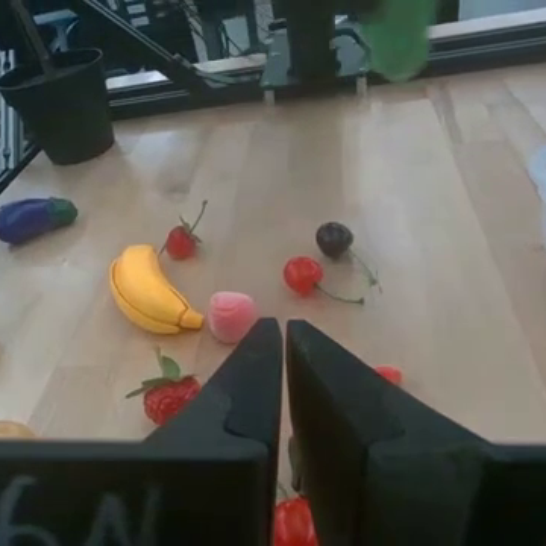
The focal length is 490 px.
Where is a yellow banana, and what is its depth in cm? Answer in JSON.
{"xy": [152, 304], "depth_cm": 31.5}
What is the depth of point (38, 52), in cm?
54.3
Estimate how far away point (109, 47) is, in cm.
59.0
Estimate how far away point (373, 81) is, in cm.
57.2
